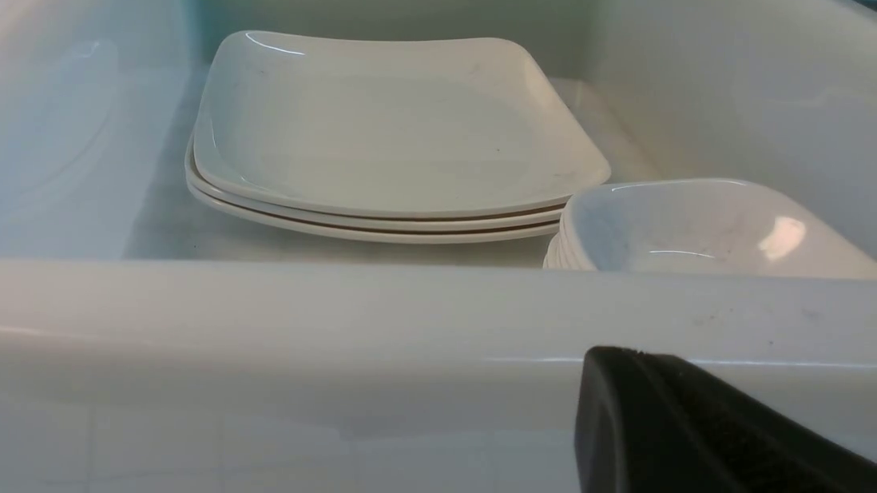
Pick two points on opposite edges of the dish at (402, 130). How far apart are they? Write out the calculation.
Physical span ≈ 24.9 cm
Edges: (196, 121), (584, 132)
Span in pixels = √((584 − 196)² + (132 − 121)²) = 388 px
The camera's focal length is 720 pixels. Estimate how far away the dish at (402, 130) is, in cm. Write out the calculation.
Depth = focal length × physical span ÷ span in pixels = 720 × 24.9 ÷ 388 = 46.2 cm
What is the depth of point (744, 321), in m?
0.141
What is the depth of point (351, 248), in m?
0.383
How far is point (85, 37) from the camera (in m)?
0.334
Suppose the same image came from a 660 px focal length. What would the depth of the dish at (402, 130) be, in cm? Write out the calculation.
Depth = focal length × physical span ÷ span in pixels = 660 × 24.9 ÷ 388 = 42.4 cm
